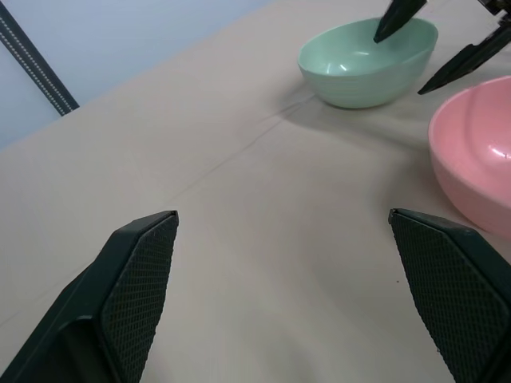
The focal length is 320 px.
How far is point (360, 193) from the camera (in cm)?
24.9
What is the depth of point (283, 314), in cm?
19.5
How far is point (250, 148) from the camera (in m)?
0.343
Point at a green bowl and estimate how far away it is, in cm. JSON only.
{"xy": [370, 62], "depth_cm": 37.3}
